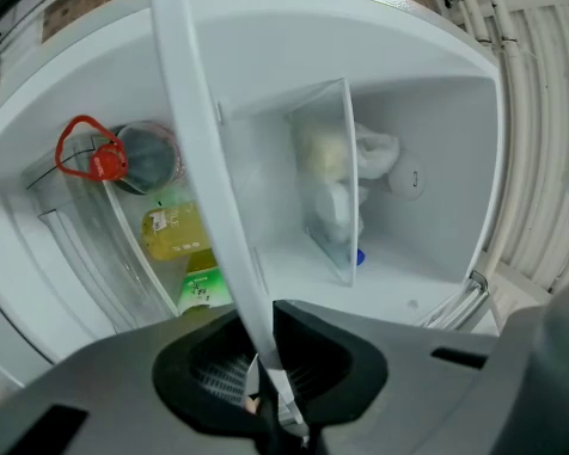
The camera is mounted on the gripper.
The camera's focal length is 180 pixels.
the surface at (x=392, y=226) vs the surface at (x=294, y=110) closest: surface at (x=294, y=110)
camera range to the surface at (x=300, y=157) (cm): 45.8
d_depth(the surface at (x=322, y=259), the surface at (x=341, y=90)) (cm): 26.1
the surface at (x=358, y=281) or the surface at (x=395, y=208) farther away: surface at (x=395, y=208)
